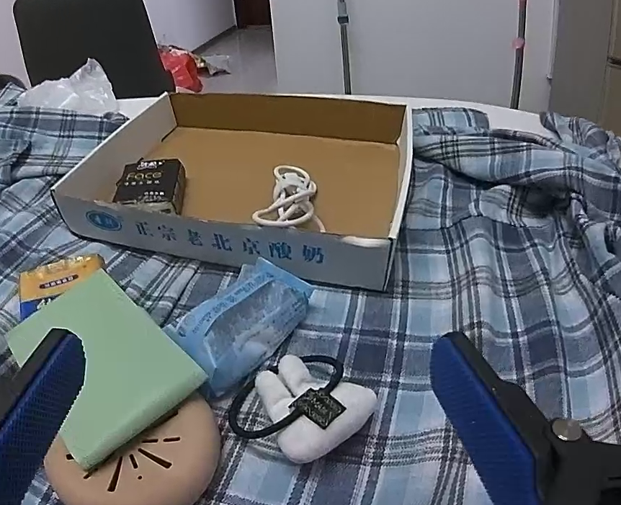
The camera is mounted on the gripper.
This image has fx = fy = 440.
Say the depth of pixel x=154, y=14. 2602mm
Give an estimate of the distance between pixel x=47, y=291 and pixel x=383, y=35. 1338mm
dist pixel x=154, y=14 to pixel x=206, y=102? 2824mm
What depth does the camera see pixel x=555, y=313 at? 231mm
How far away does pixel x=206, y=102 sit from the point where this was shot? 404mm
